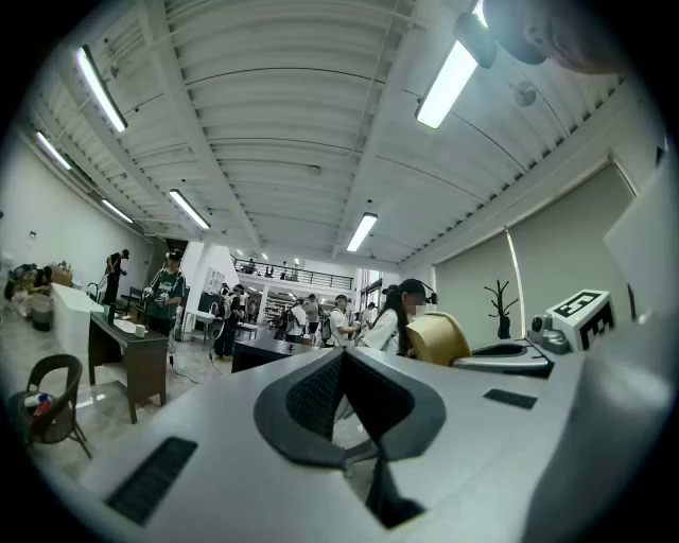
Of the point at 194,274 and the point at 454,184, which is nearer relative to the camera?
the point at 454,184

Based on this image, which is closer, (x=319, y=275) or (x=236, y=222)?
(x=236, y=222)

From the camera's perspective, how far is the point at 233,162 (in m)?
1.602

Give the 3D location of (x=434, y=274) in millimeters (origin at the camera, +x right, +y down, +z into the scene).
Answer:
(1965, 84, 3050)

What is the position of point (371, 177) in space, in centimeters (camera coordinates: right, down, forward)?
(38.6, -112.0, 175.9)

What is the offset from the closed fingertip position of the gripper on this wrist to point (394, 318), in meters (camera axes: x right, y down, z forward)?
(0.321, 0.242, 0.813)

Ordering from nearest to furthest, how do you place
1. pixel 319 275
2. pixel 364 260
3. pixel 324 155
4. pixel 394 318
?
pixel 394 318 → pixel 324 155 → pixel 364 260 → pixel 319 275

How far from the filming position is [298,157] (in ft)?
5.156

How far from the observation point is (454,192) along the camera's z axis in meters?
1.703

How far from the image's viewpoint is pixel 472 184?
1495 millimetres

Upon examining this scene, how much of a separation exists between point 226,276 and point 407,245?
19.483ft

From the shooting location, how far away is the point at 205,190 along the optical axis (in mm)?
2079

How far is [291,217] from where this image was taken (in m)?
2.775

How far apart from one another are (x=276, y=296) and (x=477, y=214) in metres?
5.430

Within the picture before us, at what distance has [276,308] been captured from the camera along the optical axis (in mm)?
4849

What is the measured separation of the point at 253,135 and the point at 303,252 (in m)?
2.810

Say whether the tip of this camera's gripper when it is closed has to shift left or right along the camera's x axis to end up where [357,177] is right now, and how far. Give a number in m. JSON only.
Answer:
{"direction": "right", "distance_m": 0.188}

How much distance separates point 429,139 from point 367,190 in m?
0.963

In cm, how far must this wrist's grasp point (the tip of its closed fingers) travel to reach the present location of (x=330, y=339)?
236.2

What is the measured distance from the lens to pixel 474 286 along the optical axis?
2.146 m

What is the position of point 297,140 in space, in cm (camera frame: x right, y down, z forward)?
(-43.8, -134.7, 136.6)

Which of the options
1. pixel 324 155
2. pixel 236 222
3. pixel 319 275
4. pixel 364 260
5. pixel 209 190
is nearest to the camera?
pixel 324 155

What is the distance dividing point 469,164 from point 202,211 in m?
4.555

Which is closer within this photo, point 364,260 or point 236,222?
point 236,222

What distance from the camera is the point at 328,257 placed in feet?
12.953

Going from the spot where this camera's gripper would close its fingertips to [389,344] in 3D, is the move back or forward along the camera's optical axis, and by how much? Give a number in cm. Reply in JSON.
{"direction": "forward", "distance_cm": 77.7}

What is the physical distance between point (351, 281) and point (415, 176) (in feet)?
12.254
